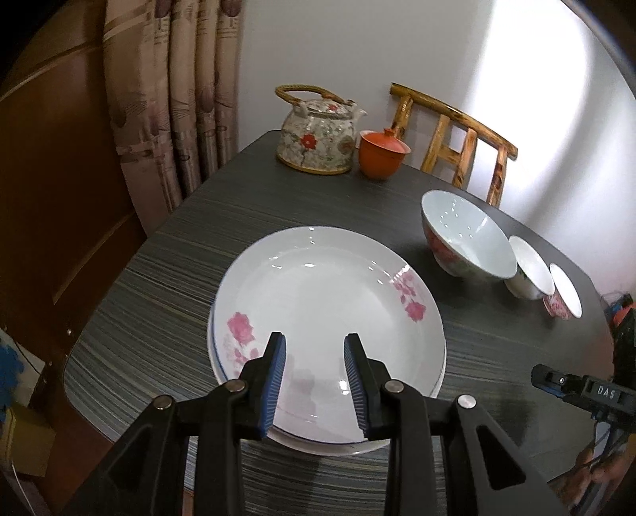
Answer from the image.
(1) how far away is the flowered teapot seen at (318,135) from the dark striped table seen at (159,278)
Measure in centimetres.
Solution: approximately 28.1 cm
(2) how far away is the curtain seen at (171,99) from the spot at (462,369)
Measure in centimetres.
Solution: approximately 78.5 cm
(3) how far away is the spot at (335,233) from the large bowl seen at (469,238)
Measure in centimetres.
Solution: approximately 21.5 cm
